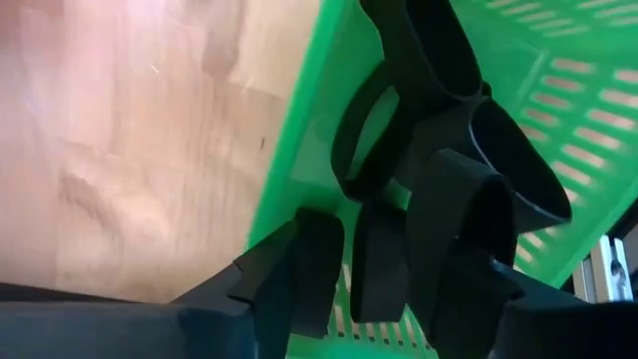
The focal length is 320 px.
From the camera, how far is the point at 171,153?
0.14 meters

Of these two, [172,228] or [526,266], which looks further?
[172,228]

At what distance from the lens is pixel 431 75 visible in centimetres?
9.6

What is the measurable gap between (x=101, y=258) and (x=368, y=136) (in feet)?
0.46

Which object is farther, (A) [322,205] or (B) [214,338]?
(A) [322,205]

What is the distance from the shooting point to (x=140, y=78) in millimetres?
121

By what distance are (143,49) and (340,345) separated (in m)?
0.14

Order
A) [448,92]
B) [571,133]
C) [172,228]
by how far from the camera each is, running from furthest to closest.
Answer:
[172,228], [571,133], [448,92]

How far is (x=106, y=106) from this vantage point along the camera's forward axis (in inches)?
4.88

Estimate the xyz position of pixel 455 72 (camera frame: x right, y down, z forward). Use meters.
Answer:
(0.042, -0.035, 0.101)

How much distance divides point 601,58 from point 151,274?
0.21 m

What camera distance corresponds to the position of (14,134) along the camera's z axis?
12.4 centimetres

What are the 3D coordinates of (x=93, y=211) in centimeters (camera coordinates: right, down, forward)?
(-10.2, 1.3, 14.3)

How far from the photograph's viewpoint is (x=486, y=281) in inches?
2.53

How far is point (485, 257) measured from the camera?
75mm

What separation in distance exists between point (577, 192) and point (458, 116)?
67 mm

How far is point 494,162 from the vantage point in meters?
0.11
